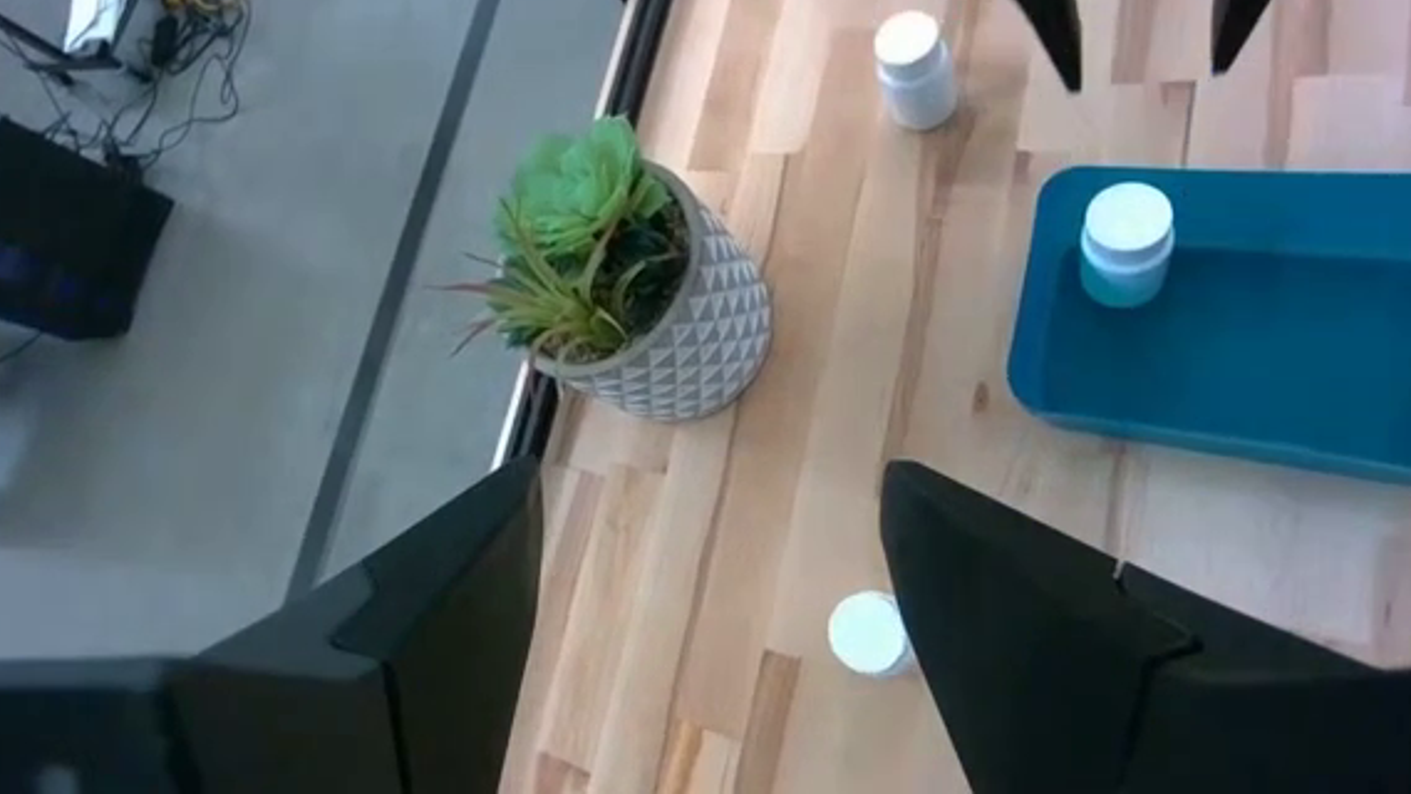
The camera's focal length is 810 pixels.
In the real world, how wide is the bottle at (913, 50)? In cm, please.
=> Maybe 4.1 cm.
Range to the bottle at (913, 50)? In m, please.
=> Depth: 0.457 m.
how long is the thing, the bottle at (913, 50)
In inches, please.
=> 2.9 in, roughly.
